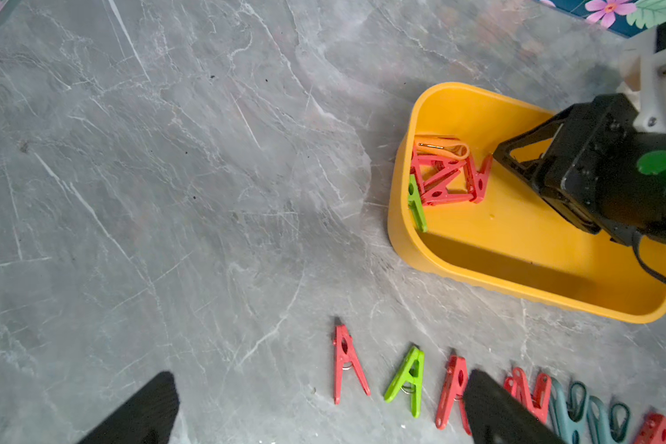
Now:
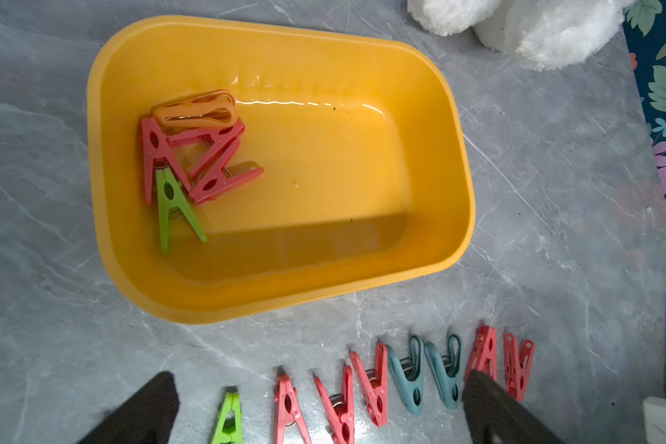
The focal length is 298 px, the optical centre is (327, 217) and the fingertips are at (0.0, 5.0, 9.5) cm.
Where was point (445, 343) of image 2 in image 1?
[608, 410]
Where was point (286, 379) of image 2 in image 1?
[461, 360]
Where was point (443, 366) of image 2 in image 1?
[608, 427]
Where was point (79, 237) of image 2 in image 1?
[348, 199]
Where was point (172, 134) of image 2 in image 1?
[418, 154]
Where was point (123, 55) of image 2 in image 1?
[426, 97]
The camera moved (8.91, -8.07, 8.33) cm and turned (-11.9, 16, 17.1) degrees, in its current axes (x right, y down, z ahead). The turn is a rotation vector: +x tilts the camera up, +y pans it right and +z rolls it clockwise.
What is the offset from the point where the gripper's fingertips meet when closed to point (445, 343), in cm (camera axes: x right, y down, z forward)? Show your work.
Same point in image 1: (608, 410)
Lens distortion: small
Without the rotation = (608, 410) rotated by (11.9, -16, -17.1) degrees = (492, 250)
Disparity in y = 250 - 343 = -93 px
Pixels from centre = 250 - 217 = 33 px
Depth = (focal length * move down - pixels from centre * move ahead) / disparity = (298 * (-8.07) - 33 * 8.33) / (-93) = (-2404.86 - 274.89) / (-93) = -2679.75 / (-93) = 28.8 cm
Right of the camera: about 11.5 cm
Down from the camera: about 11.5 cm
From the fingertips = (right, down, depth) - fingertips = (11.5, 11.5, 28.8) - (0.0, 5.0, 9.5) = (11.5, 6.5, 19.3) cm
If I closed now, would that point be between the fingertips? no
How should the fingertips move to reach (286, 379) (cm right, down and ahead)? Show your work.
Same point in image 1: (461, 360)
Lens distortion: small
Without the rotation = (461, 360) rotated by (11.9, -16, -17.1) degrees = (388, 255)
Disparity in y = 255 - 379 = -124 px
Pixels from centre = 255 - 217 = 38 px
Depth = (focal length * move down - pixels from centre * move ahead) / disparity = (298 * (-8.07) - 38 * 8.33) / (-124) = (-2404.86 - 316.54) / (-124) = -2721.4 / (-124) = 21.9 cm
Right of the camera: about -3.0 cm
Down from the camera: about 11.1 cm
From the fingertips = (right, down, depth) - fingertips = (-3.0, 11.1, 21.9) - (0.0, 5.0, 9.5) = (-3.0, 6.1, 12.4) cm
If I closed now, would that point be between the fingertips? no
